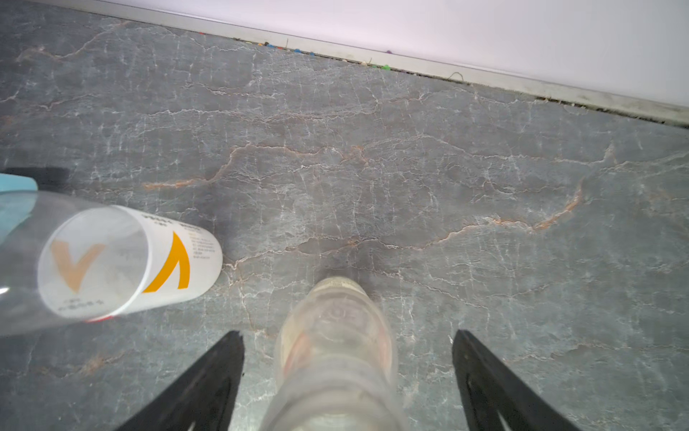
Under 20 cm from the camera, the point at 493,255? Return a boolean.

false

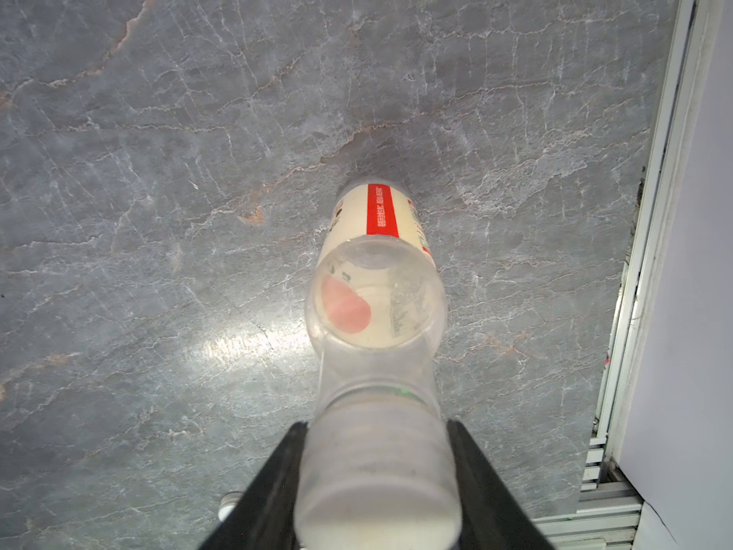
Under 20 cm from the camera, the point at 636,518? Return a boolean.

false

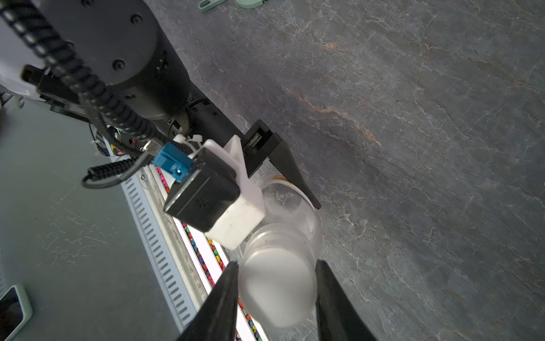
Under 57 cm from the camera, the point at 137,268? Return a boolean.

true

